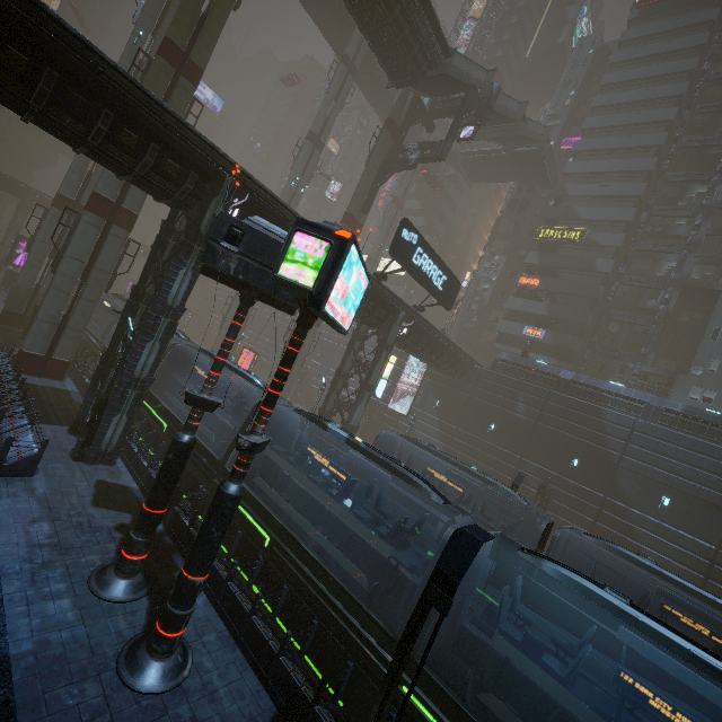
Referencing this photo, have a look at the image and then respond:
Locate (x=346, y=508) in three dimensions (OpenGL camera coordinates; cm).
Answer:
(-44, -461, -1130)

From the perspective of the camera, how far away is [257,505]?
37.8ft

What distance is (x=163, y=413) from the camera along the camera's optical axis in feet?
54.6

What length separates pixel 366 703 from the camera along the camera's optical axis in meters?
8.03

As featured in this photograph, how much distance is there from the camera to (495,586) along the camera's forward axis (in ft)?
42.4

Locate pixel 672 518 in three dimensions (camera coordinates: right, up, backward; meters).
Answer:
(20.31, -10.24, -23.50)

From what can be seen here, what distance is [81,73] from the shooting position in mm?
9797

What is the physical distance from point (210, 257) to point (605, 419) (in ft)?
96.2

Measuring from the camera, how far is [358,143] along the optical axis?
76625 mm

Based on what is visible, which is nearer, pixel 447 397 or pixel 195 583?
pixel 195 583

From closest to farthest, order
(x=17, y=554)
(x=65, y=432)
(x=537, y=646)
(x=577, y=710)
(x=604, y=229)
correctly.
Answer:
(x=577, y=710), (x=537, y=646), (x=17, y=554), (x=65, y=432), (x=604, y=229)

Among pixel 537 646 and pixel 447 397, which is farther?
pixel 447 397

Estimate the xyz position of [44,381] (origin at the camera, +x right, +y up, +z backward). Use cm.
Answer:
(-1667, -110, -1902)

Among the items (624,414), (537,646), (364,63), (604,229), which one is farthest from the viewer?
(364,63)

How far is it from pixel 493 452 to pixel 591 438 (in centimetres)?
735

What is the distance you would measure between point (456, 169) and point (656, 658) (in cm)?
5835

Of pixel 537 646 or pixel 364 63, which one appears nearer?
pixel 537 646

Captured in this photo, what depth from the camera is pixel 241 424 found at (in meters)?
13.4

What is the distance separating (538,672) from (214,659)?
672cm

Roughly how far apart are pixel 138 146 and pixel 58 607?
12529 mm

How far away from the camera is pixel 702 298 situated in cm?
3744

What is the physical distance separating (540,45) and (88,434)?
264ft

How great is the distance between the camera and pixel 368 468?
484 inches
